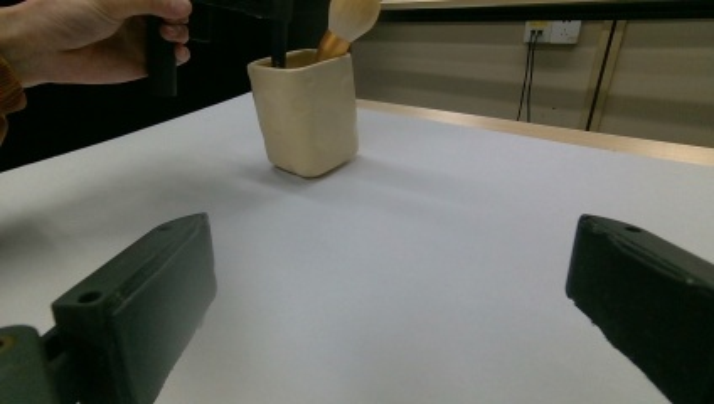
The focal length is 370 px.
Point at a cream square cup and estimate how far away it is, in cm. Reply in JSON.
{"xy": [303, 93], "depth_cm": 31.9}
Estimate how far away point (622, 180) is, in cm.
31.5
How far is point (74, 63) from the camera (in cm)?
30.3
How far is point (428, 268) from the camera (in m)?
0.245
